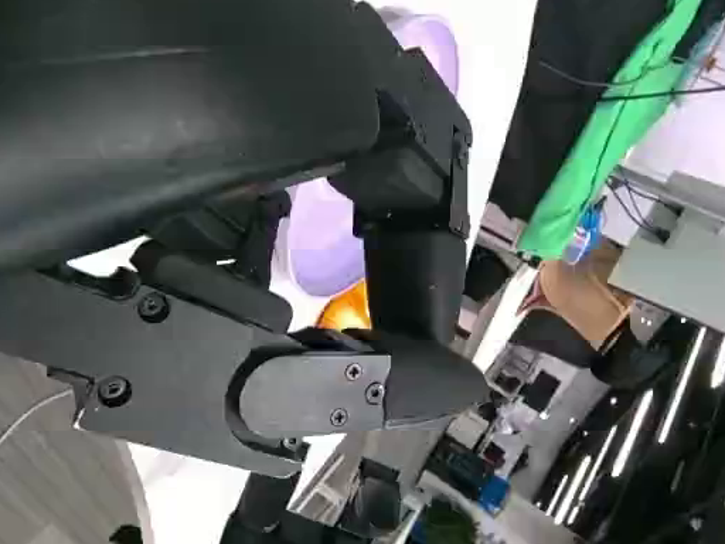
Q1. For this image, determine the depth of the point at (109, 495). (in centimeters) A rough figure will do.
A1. The depth is 170 centimeters.

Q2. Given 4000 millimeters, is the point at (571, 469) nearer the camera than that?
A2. no

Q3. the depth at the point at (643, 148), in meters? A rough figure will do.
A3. Depth: 2.10 meters.

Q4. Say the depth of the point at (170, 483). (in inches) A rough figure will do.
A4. Approximately 16 inches.

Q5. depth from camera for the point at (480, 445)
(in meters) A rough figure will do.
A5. About 5.67 meters.

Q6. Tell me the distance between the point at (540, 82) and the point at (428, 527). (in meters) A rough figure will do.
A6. My estimate is 4.75 meters.

